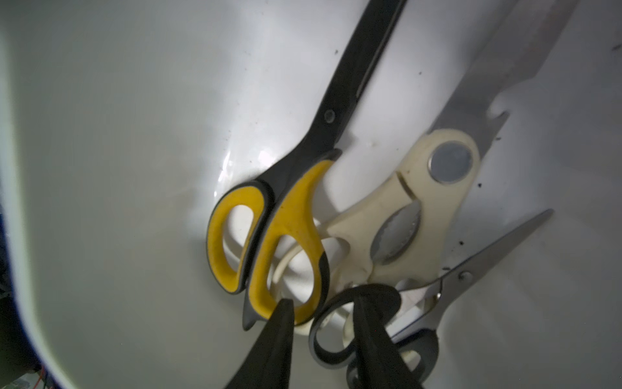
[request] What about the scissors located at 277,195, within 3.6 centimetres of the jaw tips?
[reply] No
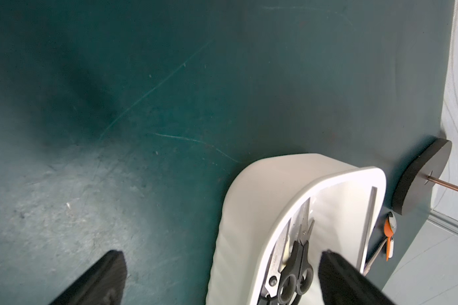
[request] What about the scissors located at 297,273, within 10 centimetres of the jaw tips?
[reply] No
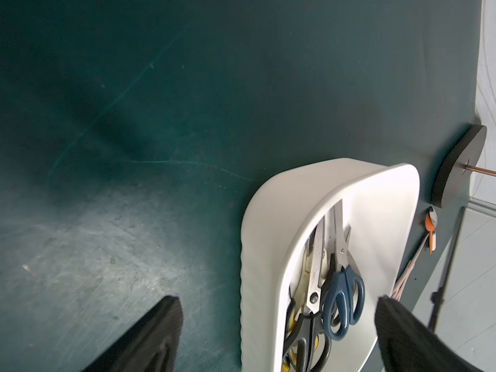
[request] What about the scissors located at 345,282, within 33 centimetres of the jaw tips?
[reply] Yes
